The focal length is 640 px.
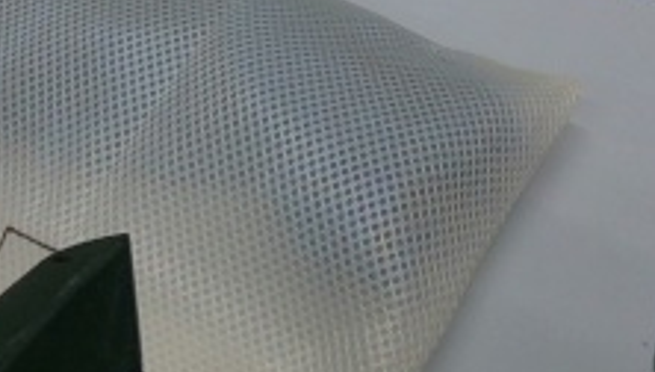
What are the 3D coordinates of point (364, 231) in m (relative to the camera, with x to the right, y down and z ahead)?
(0.013, 0.016, 0.226)

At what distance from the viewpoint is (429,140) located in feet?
0.80

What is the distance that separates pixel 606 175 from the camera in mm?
275

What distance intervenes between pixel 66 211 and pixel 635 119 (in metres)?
0.25

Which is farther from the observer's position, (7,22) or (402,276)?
(7,22)

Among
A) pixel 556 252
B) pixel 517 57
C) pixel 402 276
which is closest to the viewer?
pixel 402 276

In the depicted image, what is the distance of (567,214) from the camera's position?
264mm

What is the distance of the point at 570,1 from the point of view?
341mm

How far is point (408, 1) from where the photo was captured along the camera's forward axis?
342 millimetres

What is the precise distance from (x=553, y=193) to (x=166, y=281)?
161 mm

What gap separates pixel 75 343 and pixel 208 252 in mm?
160

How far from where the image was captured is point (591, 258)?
251 millimetres

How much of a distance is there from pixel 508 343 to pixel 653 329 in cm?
5.6

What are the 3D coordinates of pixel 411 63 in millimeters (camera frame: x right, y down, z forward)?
(36, -51, 274)

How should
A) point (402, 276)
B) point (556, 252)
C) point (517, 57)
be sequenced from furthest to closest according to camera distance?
1. point (517, 57)
2. point (556, 252)
3. point (402, 276)

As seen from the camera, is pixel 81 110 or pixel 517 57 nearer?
pixel 81 110

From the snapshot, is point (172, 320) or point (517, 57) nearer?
point (172, 320)

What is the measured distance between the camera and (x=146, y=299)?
9.19 inches

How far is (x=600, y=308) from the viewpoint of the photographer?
0.784ft

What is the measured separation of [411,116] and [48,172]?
0.476ft

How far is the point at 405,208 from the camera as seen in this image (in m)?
0.23

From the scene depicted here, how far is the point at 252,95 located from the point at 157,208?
5.6 centimetres

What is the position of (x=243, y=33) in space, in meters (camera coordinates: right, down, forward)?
(-0.035, -0.062, 0.270)
